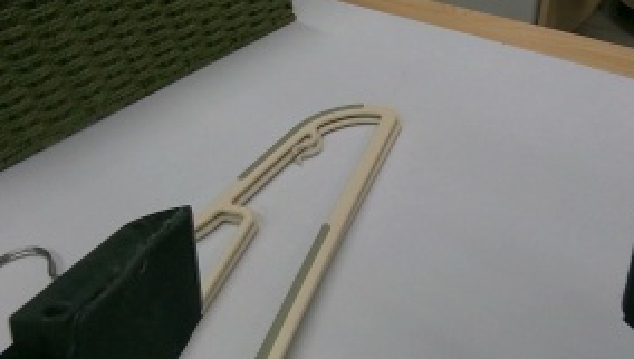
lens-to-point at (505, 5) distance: 1.463 metres
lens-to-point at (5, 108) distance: 0.389 metres
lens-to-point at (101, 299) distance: 0.065 metres
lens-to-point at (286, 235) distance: 0.306 metres
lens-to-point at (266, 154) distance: 0.363 metres
